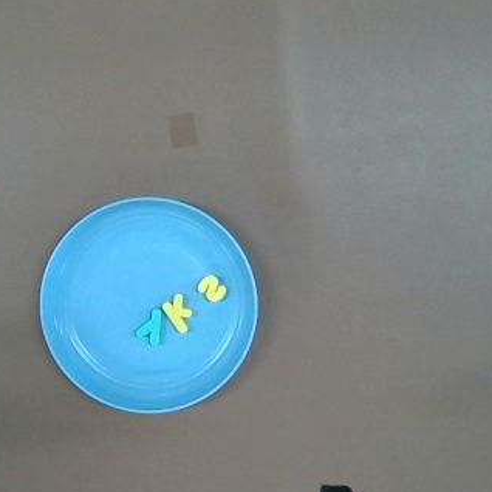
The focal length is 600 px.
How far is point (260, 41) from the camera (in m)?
0.542
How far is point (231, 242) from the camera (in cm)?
53.8
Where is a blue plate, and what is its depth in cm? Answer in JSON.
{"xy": [135, 254], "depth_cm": 55.7}
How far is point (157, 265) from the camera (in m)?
0.558
